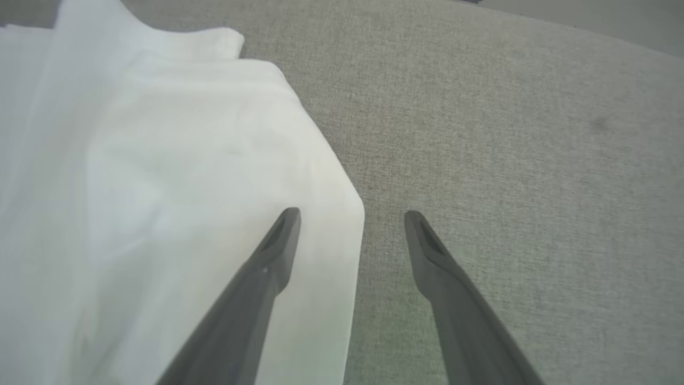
nearer item, the spot at x=577, y=180 vs the spot at x=185, y=302:
spot at x=185, y=302
distance camera to the spot at x=443, y=154 (cm):
12.5
depth to the spot at x=383, y=131 (cm):
12.6
the spot at x=67, y=233 camera distance (cm):
10.2
